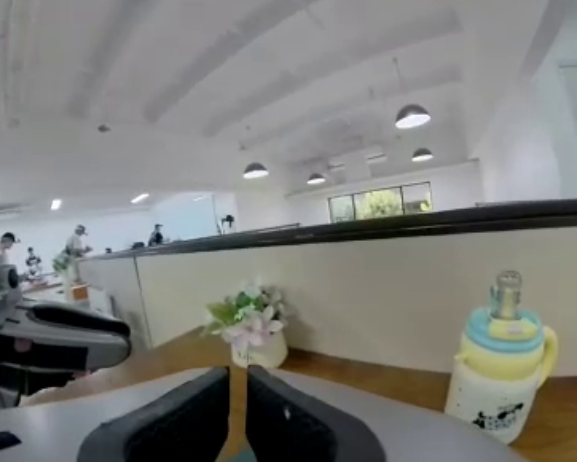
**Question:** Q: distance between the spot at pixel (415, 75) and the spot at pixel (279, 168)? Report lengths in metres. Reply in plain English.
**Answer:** approx 3.6 m

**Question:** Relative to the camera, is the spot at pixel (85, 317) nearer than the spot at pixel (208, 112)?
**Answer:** Yes.

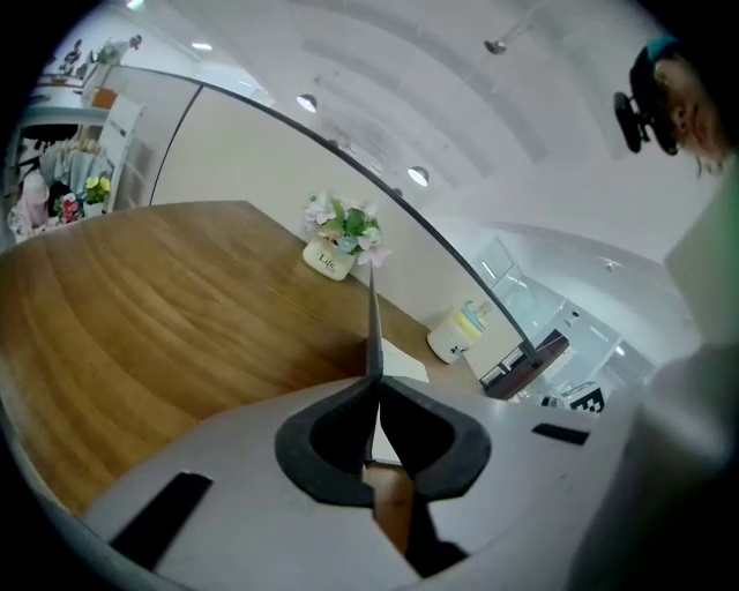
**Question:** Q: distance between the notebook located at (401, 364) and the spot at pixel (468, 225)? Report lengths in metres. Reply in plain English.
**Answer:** approx 3.8 m

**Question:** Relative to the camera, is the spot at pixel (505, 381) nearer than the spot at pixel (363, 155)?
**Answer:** Yes.

